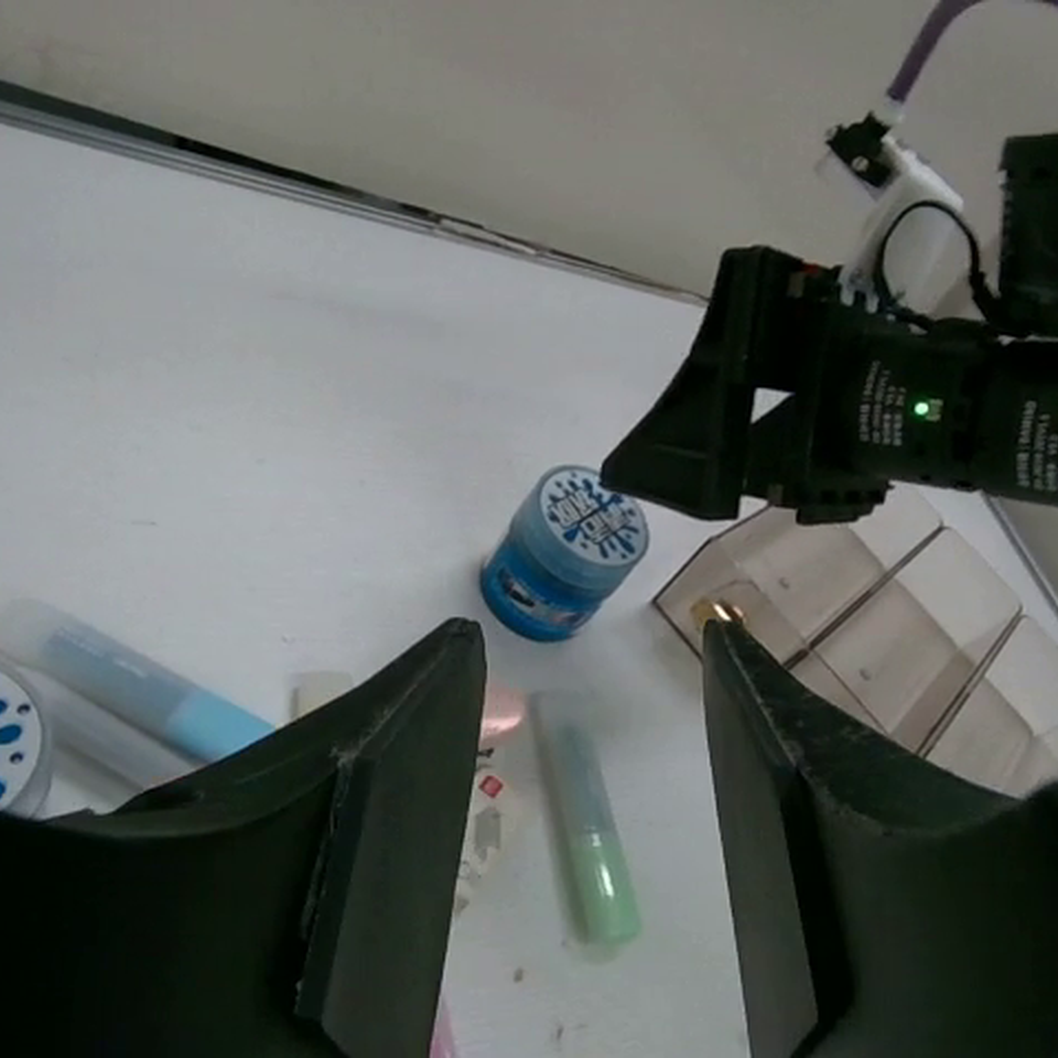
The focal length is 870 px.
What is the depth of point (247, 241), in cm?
52.9
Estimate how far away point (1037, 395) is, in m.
0.272
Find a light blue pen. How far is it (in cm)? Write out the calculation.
Location: (195, 721)
Endpoints: (113, 713), (145, 655)
Apparent size = sqrt((145 - 113)**2 + (713 - 655)**2) = 66 px
Physical size ~ 2.4 cm
Distance = focal length * physical size / apparent size = 870 * 2.4 / 66 = 31.6 cm
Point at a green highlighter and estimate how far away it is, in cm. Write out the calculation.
Location: (607, 904)
Endpoints: (552, 695), (617, 945)
Apparent size = sqrt((617 - 552)**2 + (945 - 695)**2) = 258 px
Physical size ~ 11.9 cm
Distance = focal length * physical size / apparent size = 870 * 11.9 / 258 = 40.1 cm
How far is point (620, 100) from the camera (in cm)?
63.8
